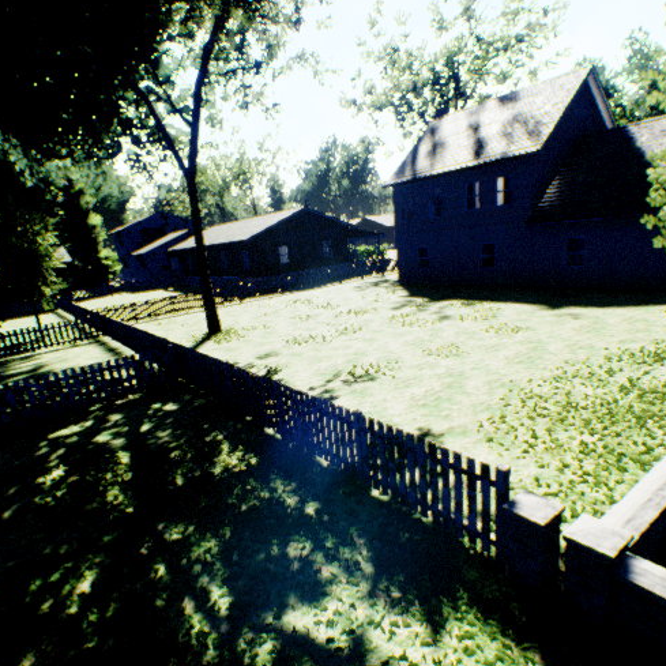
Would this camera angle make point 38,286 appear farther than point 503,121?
No

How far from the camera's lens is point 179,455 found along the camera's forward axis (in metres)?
8.64

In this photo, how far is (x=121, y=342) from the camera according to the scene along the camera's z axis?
20743mm

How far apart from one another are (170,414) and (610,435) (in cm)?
975

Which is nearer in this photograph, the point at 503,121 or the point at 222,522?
the point at 222,522

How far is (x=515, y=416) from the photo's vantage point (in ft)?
29.7

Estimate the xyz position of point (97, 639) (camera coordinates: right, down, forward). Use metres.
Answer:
(-2.62, 3.40, 4.52)

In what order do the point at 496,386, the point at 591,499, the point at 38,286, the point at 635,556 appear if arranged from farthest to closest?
the point at 38,286, the point at 496,386, the point at 591,499, the point at 635,556

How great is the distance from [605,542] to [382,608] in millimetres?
2351

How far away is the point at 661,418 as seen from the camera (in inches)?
325

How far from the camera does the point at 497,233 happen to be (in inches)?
1030

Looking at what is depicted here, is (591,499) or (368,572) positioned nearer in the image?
(368,572)

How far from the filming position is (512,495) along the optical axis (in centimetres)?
642

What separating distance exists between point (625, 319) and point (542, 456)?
11.1 meters

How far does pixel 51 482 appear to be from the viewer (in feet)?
26.7

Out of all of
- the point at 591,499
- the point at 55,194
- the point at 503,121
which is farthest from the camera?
the point at 55,194

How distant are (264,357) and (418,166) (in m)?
20.7

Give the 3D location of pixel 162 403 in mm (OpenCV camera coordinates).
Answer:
(-4804, 2017, 12008)

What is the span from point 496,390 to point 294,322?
13194mm

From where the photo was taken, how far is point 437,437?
8.42 m

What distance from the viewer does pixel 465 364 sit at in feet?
41.7

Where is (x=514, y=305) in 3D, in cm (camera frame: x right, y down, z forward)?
(824, -118, 2031)

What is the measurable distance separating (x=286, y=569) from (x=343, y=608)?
3.16ft
